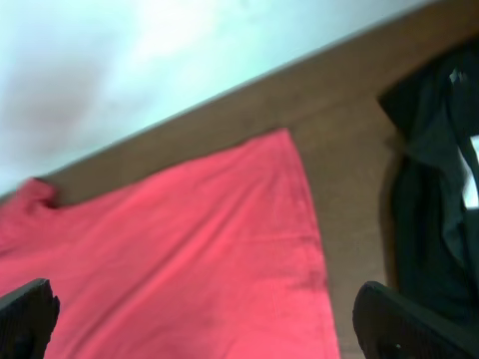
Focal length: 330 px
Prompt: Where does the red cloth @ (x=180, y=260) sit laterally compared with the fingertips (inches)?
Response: left by 1.6 inches

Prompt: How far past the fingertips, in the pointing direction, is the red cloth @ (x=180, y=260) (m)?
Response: 0.322 meters

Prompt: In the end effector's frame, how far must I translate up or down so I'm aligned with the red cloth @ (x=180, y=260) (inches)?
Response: down by 9.7 inches

